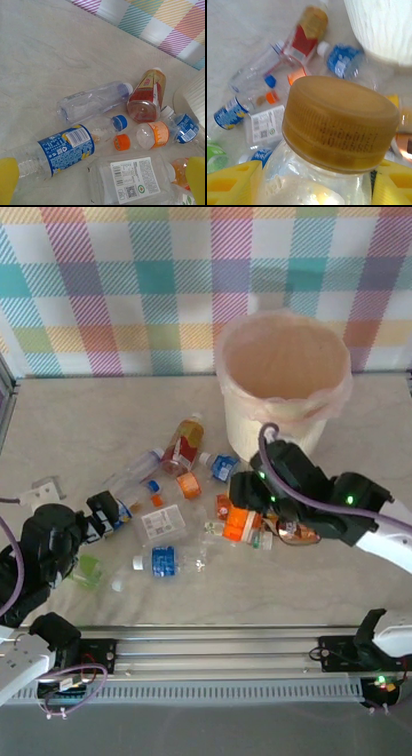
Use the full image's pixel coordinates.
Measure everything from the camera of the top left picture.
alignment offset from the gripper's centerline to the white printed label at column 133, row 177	Right: 54 millimetres, down: 159 millimetres.
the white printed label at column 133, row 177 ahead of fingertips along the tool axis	126 millimetres.
